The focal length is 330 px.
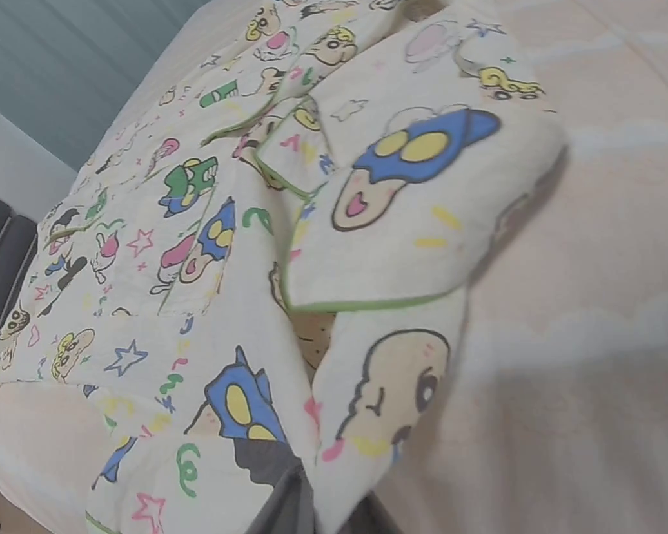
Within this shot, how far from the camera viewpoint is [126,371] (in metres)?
0.150

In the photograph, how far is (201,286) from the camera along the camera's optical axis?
153 mm

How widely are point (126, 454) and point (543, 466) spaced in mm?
167

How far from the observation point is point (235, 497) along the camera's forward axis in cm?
9.6

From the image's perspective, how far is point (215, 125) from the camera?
0.247 meters

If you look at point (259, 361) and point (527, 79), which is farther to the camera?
point (527, 79)

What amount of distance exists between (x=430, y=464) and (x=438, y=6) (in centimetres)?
27.2

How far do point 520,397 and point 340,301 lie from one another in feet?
0.193

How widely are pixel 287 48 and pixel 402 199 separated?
0.813 feet

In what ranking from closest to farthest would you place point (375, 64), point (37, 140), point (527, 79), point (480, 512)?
point (480, 512) → point (527, 79) → point (375, 64) → point (37, 140)

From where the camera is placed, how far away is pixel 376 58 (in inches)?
7.51

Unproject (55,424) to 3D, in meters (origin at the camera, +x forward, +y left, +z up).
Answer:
(0.165, 0.187, -0.103)

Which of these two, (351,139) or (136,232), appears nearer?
(351,139)

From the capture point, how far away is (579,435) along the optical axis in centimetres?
7.3

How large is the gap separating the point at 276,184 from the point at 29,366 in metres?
0.277

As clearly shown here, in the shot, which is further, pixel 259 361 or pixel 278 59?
pixel 278 59

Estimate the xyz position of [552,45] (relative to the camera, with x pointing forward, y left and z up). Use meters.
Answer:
(0.150, -0.123, 0.125)

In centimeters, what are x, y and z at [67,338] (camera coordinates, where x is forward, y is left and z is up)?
(19.9, 19.7, -5.0)

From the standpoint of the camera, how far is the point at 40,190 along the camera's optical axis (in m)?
1.520

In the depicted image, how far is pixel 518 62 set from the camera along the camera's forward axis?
5.71 inches

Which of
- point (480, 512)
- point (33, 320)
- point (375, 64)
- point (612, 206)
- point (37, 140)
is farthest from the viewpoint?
point (37, 140)

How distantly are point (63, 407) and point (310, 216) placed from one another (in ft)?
0.676

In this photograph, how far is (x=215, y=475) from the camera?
100 mm
